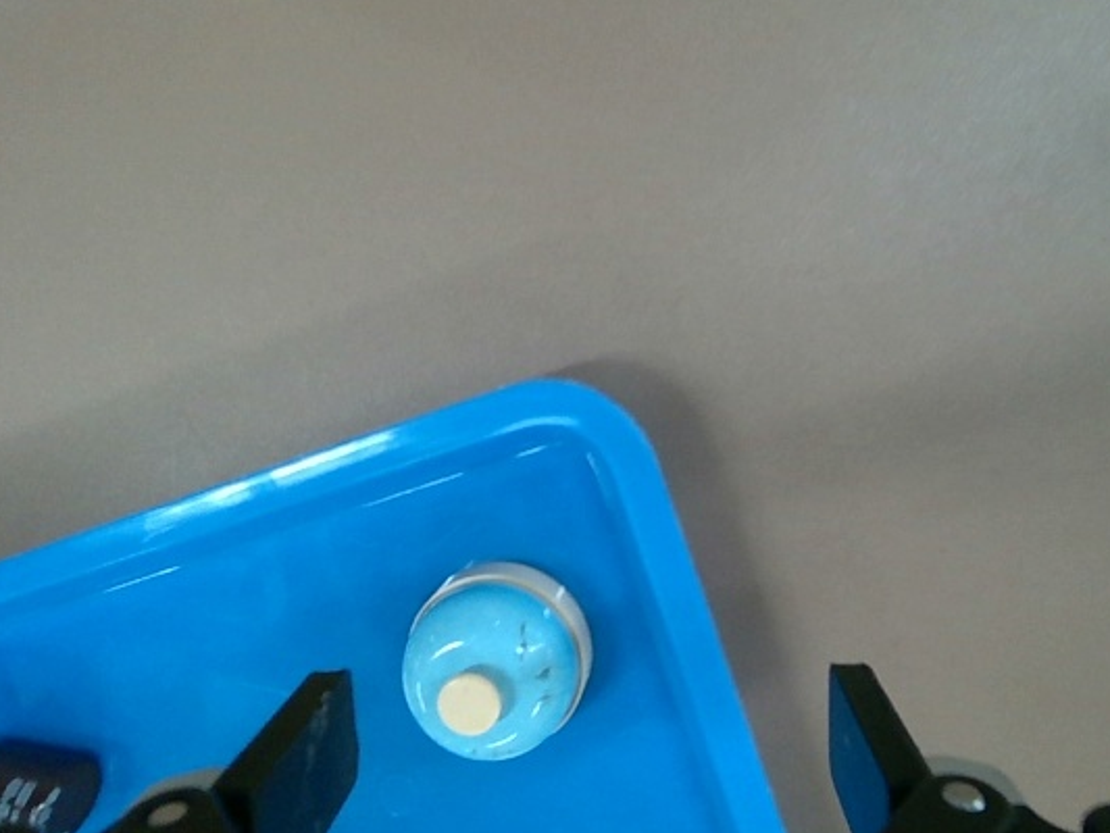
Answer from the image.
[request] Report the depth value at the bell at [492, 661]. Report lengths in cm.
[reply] Depth: 25.8 cm.
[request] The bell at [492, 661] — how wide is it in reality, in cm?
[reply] The bell at [492, 661]: about 6.1 cm.
